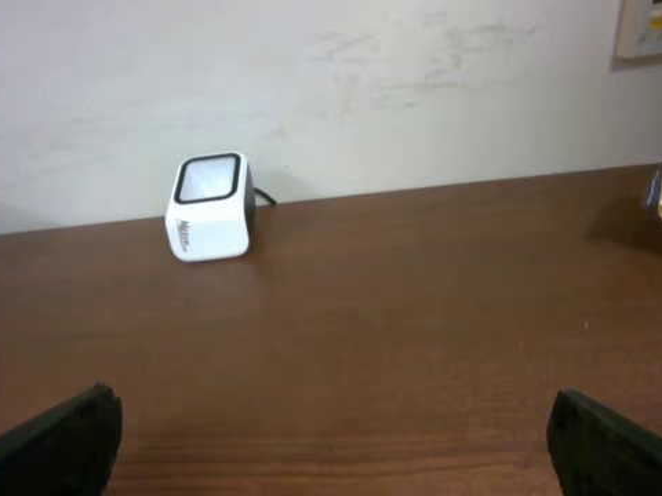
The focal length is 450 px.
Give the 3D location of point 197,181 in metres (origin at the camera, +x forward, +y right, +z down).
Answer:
(0.530, -0.157, -0.079)

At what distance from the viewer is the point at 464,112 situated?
571mm

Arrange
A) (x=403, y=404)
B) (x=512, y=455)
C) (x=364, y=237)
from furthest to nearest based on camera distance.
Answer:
(x=364, y=237) → (x=403, y=404) → (x=512, y=455)

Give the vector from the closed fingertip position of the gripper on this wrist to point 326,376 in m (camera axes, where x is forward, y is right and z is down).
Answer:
(0.241, -0.004, 0.062)

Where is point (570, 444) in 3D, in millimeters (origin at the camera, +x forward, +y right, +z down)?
(86, 47, 38)

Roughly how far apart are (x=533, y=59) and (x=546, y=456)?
0.461 metres

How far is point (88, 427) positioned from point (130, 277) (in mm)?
459

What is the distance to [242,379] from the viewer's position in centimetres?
34.4

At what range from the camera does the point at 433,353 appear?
13.54 inches

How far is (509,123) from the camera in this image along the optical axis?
1.891 feet

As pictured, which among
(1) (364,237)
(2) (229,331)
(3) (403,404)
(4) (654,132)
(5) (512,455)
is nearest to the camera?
(5) (512,455)

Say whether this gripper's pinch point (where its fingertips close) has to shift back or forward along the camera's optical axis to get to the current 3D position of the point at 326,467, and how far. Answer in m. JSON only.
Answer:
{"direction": "forward", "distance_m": 0.175}

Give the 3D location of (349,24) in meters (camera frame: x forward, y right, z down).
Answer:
(0.526, 0.022, -0.265)

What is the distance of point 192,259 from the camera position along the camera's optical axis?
0.511 m

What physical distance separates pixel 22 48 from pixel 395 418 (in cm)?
61.3

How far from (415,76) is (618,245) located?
0.299 metres

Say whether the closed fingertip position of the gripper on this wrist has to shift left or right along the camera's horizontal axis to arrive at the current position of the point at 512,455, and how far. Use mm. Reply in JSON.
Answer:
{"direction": "right", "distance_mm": 107}

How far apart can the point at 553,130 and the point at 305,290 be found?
0.396 m

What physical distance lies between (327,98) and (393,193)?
0.509ft

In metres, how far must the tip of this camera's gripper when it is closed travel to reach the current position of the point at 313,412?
0.227

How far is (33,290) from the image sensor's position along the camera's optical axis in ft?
1.664

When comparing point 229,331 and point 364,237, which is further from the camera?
point 364,237

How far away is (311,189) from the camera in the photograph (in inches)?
24.93

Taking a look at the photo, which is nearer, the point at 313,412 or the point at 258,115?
the point at 313,412

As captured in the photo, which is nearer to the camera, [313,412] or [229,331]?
[313,412]

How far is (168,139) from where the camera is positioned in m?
0.603

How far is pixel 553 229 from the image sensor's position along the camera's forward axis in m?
0.483
